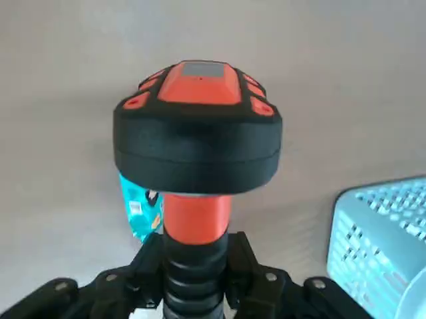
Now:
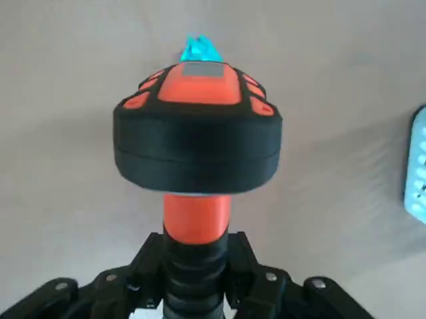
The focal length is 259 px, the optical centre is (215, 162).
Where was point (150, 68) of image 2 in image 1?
[101, 147]
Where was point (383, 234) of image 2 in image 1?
hidden
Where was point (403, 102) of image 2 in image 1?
[329, 185]
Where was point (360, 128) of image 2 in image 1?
[287, 203]
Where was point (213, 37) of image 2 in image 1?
hidden
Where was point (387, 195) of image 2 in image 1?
[313, 258]
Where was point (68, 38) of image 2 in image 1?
[35, 122]
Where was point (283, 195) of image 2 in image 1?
hidden
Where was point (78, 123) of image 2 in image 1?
[39, 183]
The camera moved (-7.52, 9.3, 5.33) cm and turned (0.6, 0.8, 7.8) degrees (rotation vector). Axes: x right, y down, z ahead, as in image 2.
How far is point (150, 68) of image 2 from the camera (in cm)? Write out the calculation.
Match in image 1: (101, 147)
Lens distortion: small
Corrected for the turn = (101, 147) rotated by (-0.6, -0.8, -7.8) degrees = (96, 166)
Disparity in y = 166 - 68 = 98 px
Pixels from centre = 166 - 162 = 4 px
Depth = (focal length * move down - pixels from centre * move ahead) / disparity = (259 * 9.3 - 4 * 5.33) / 98 = (2408.7 - 21.32) / 98 = 2387.38 / 98 = 24.4 cm
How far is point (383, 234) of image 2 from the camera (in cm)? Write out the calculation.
Match in image 1: hidden, so can't triangulate
Estimated depth ~ 40.6 cm
